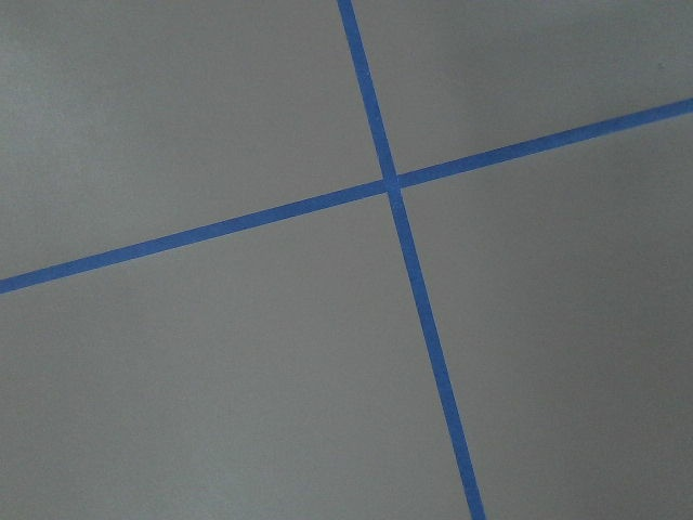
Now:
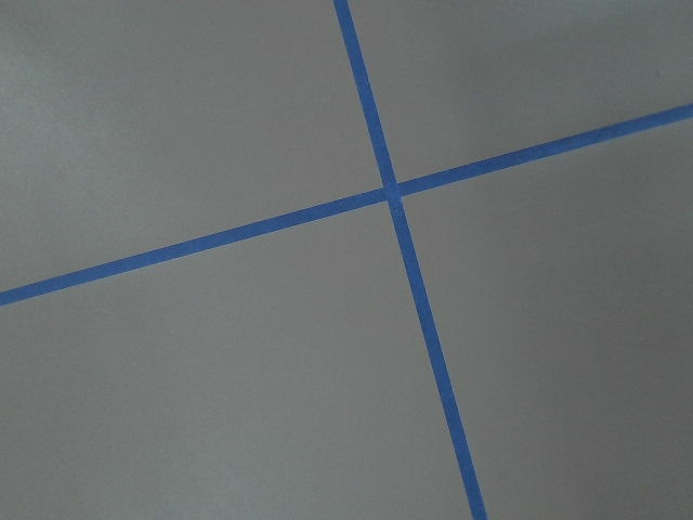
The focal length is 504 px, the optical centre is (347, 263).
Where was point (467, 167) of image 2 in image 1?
[467, 159]
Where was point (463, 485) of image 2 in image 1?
[461, 481]
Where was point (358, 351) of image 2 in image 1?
[356, 344]
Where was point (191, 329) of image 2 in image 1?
[186, 321]
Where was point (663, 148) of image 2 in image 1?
[665, 143]
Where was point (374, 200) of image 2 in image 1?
[373, 192]
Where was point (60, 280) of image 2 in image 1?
[53, 270]
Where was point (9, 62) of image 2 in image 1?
[3, 47]
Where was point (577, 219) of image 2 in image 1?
[578, 213]
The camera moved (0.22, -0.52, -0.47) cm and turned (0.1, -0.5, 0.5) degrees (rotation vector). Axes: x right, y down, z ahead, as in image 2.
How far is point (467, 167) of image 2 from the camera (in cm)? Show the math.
Match in image 1: (467, 159)
Lens distortion: small
Corrected for the turn = (467, 159) rotated by (-0.1, 0.5, -0.5) degrees = (471, 159)
Shift in y = 159 - 167 = -8 px, too small to triangulate
Estimated depth ≈ 36.5 cm
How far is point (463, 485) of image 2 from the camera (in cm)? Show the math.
Match in image 1: (461, 481)
Lens distortion: small
Corrected for the turn = (461, 481) rotated by (-0.1, 0.5, -0.5) degrees = (468, 481)
Shift in x = 468 - 463 = 5 px, too small to triangulate
Estimated depth ≈ 36.3 cm
